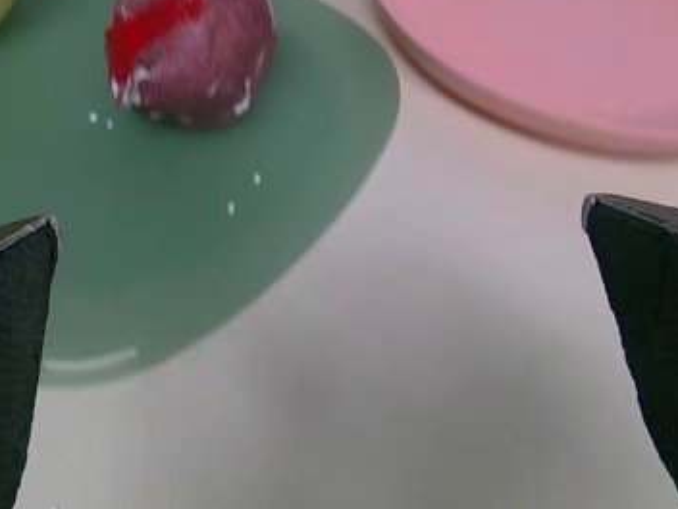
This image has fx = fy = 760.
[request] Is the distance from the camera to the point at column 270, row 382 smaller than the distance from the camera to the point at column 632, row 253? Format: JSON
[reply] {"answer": false}
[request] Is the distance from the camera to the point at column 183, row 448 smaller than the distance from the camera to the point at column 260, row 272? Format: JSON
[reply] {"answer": true}
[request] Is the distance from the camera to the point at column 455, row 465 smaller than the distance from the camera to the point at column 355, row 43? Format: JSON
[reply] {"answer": true}
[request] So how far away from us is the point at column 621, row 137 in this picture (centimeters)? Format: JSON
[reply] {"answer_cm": 27.6}
